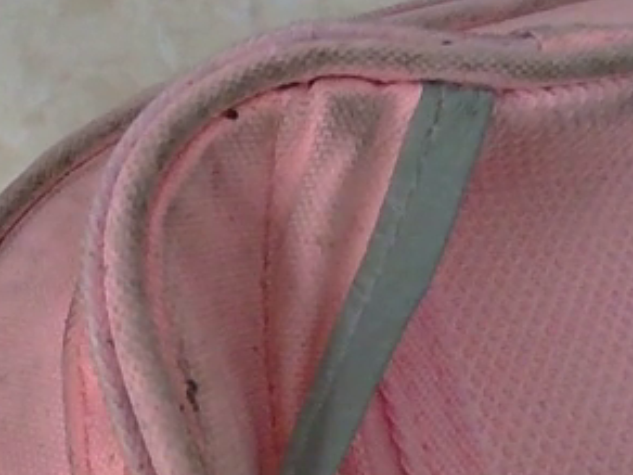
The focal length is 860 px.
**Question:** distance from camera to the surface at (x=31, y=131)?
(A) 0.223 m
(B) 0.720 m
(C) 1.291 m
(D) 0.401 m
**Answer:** (D)

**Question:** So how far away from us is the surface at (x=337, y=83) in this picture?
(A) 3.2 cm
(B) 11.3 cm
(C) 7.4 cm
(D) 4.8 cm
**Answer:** (B)

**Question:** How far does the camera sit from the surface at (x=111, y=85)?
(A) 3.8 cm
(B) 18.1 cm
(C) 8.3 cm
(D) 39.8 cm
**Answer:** (D)

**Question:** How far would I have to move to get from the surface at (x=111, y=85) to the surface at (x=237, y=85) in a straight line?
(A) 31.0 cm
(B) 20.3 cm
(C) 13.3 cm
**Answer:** (A)

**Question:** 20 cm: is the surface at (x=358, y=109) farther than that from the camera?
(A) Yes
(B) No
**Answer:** (B)

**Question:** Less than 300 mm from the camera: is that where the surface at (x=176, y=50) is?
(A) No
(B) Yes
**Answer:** (A)

